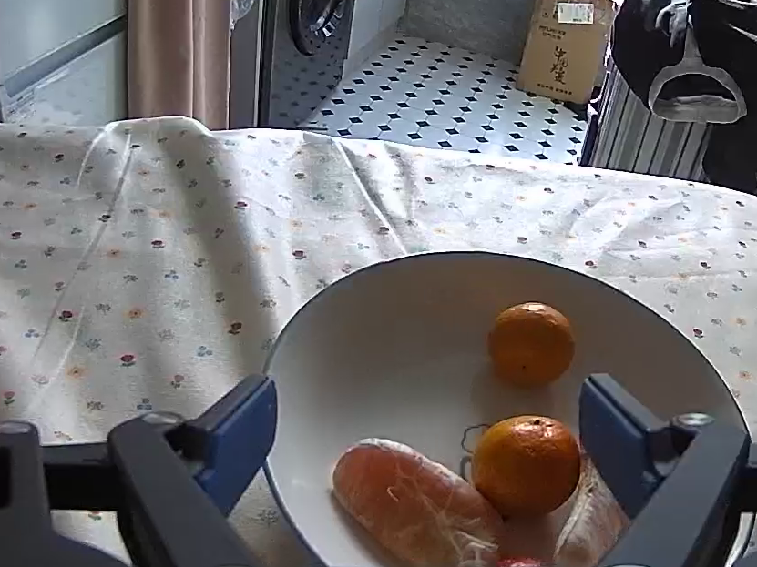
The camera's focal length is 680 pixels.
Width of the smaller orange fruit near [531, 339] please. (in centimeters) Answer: ~4.0 centimeters
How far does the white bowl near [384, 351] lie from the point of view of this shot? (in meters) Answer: ~0.303 meters
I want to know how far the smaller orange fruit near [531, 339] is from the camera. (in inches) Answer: ~12.0 inches
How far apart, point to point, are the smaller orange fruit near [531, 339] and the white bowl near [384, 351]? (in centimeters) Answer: ~6.7 centimeters
